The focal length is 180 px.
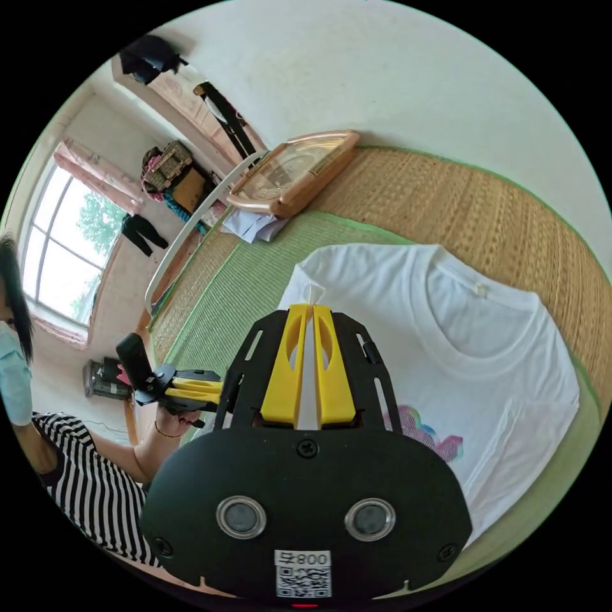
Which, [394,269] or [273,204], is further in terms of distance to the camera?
[273,204]

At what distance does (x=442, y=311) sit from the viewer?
18.3 cm

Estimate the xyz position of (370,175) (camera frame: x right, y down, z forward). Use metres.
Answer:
(0.135, -0.297, 0.311)

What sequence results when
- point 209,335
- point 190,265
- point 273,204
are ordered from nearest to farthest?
1. point 273,204
2. point 209,335
3. point 190,265

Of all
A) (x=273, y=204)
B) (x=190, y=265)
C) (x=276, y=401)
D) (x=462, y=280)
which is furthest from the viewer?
(x=190, y=265)

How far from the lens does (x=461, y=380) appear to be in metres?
0.149

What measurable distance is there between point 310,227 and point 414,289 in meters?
0.236

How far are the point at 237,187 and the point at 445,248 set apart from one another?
0.602 metres

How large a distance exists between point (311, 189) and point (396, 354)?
1.161ft

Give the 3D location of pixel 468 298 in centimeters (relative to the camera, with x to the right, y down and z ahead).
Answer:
(19.9, -1.6, 16.8)

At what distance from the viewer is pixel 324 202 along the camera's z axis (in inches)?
13.62

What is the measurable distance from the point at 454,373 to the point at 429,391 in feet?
0.118

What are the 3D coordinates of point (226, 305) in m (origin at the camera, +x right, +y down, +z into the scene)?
(-0.188, -0.014, 0.386)

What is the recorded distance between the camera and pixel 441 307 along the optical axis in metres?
0.184

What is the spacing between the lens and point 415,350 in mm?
187

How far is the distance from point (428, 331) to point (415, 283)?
64 mm

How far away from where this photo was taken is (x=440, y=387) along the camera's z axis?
160 mm

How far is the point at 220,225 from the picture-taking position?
0.558m

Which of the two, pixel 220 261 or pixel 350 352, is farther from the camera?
pixel 220 261

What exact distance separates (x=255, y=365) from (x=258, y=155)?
2.619ft

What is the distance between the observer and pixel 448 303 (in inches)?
7.11

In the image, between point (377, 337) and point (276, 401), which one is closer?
point (276, 401)

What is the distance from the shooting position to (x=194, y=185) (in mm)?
1360
